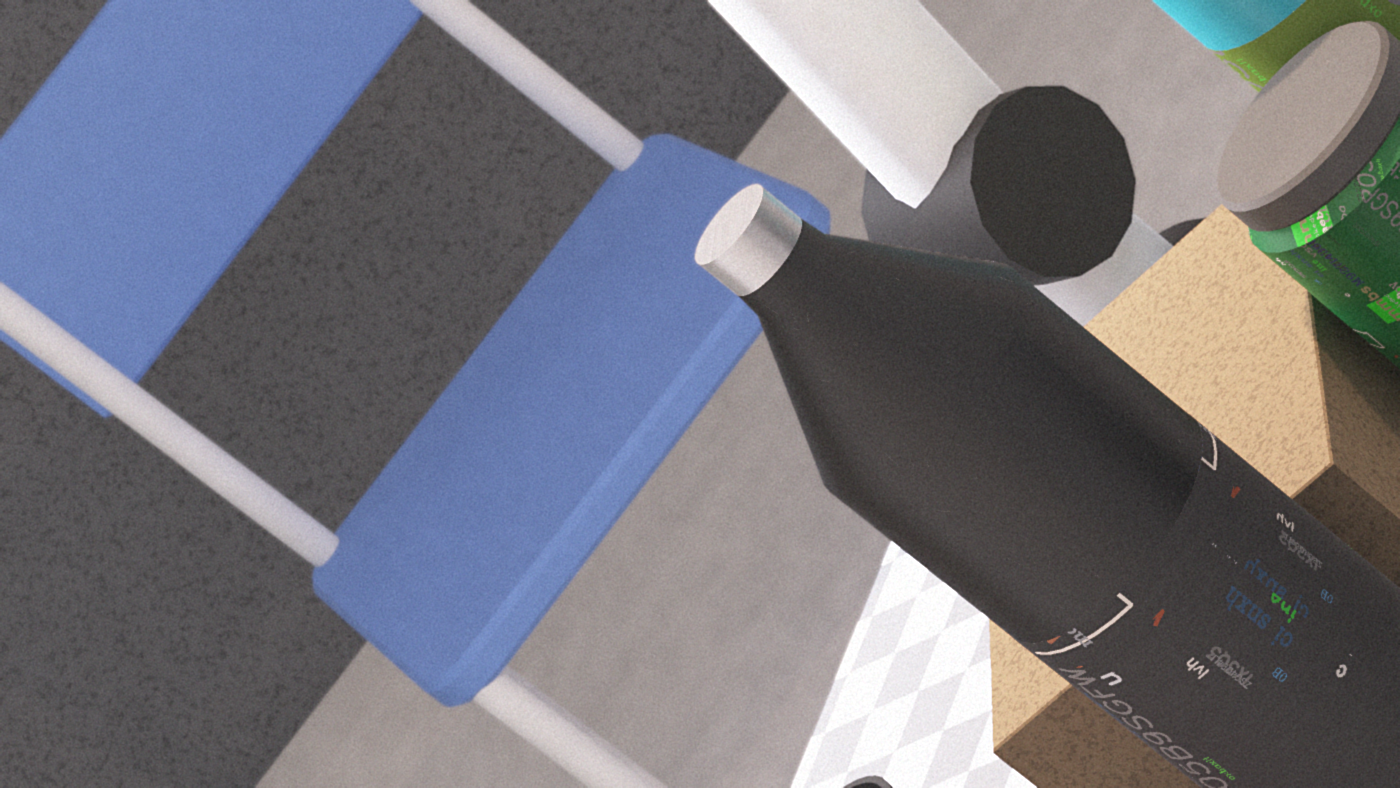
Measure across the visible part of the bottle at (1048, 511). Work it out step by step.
True size ≈ 8.6 cm
Opposite edges: (972, 604), (1153, 385)
Size in the image = √((1153 - 972)² + (604 - 385)²) = 284 px
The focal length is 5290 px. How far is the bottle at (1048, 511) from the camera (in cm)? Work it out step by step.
Distance = focal length × true size / size in the image = 5290 × 8.6 / 284 = 160.2 cm
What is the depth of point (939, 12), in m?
5.116
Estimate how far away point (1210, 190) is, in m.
4.346
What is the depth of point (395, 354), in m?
5.241
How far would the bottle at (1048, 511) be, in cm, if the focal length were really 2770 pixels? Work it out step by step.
Distance = focal length × true size / size in the image = 2770 × 8.6 / 284 = 83.9 cm
